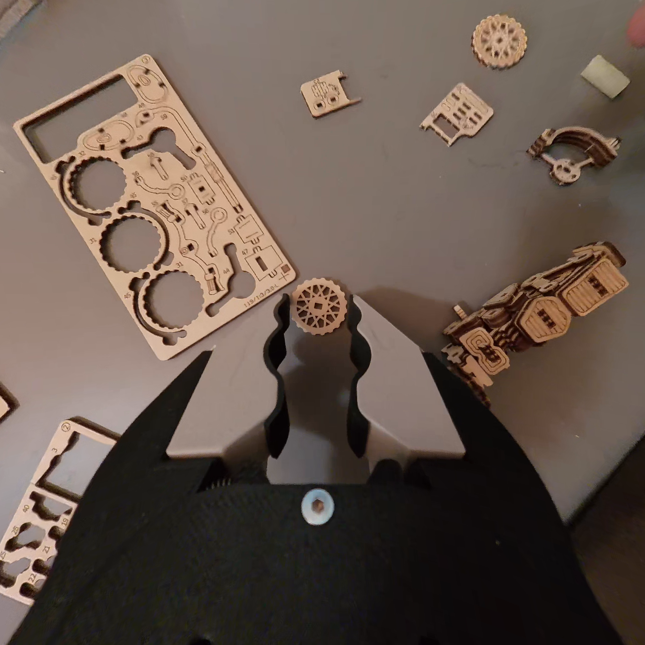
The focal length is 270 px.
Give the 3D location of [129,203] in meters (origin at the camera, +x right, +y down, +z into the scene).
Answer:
(-0.113, -0.070, 0.159)

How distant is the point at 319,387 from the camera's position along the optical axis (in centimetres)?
15.5

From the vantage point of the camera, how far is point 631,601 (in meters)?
0.12

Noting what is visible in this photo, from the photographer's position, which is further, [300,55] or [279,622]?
[300,55]

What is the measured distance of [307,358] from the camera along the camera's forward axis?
6.15 inches

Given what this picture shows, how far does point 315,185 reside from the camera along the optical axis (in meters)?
0.16

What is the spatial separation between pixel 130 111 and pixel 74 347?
14.3 centimetres

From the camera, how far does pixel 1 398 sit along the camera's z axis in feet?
0.48

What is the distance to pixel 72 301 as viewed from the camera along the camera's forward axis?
0.510 feet

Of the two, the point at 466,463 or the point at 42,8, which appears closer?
the point at 466,463

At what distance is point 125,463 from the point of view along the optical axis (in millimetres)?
60

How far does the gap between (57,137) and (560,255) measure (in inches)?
12.16

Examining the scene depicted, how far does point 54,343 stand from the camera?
153 millimetres

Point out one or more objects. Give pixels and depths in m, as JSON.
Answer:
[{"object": "grey desk", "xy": [384, 209], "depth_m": 0.163}]

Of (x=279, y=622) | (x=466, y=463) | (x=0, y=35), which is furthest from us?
(x=0, y=35)

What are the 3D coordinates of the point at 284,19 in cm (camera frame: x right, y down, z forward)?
(-2.4, -19.0, 17.0)

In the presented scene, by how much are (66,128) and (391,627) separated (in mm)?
260

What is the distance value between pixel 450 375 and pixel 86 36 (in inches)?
11.02
